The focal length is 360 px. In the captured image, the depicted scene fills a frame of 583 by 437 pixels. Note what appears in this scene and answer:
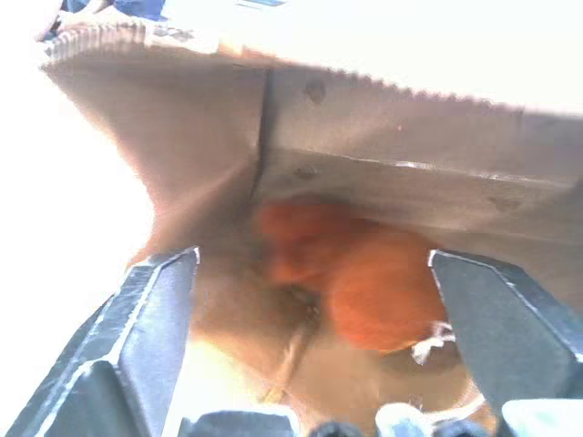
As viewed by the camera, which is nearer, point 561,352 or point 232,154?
point 561,352

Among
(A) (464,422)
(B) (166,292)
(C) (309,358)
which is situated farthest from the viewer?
(C) (309,358)

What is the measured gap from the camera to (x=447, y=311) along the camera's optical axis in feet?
0.331

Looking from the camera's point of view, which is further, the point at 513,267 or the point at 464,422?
the point at 513,267

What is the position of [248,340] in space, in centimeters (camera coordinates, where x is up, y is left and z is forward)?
(-5.4, 1.8, 15.6)

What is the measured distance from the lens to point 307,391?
0.151 m

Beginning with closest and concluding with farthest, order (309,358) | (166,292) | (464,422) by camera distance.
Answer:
(464,422), (166,292), (309,358)

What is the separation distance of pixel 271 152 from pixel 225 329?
0.093m

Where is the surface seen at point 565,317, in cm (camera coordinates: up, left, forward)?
(-1.9, -5.1, 6.6)

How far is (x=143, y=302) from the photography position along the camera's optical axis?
69 millimetres

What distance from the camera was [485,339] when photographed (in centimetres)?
8.4

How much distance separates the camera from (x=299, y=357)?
158 millimetres

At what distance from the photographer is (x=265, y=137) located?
18.9 cm

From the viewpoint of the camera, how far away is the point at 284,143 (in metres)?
0.195

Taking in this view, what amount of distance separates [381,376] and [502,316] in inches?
3.16

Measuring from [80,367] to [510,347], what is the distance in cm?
8.2

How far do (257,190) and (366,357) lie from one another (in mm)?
97

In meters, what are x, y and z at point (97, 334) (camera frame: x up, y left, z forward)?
(-0.021, 0.034, 0.062)

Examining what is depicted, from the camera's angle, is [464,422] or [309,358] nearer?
[464,422]

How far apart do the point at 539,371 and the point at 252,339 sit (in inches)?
4.40

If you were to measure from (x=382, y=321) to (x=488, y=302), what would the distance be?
60mm

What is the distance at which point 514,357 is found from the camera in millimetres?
74

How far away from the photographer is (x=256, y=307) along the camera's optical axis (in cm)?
16.4
